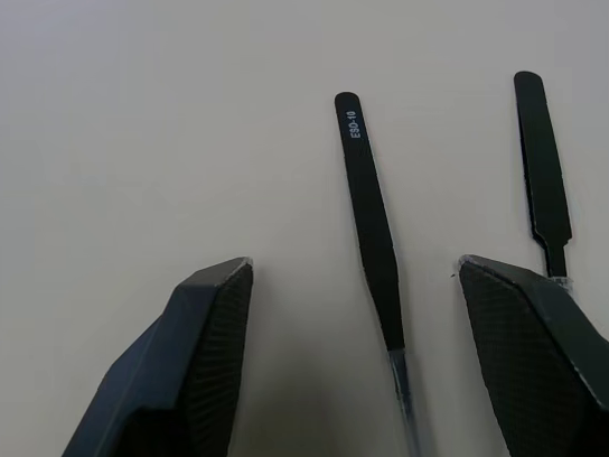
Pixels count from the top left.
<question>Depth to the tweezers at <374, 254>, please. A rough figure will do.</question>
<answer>11 centimetres.</answer>
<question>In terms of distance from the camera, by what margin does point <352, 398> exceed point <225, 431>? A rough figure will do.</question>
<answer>2 centimetres.</answer>
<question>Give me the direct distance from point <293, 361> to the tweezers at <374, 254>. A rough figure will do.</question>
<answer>3 centimetres.</answer>
